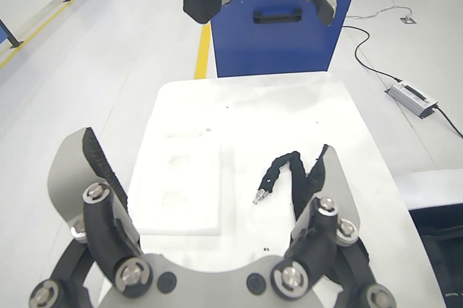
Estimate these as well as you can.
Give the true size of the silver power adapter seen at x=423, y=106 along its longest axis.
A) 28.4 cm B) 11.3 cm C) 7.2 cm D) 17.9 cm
A
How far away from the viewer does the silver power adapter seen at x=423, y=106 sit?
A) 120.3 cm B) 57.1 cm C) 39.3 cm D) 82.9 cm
A
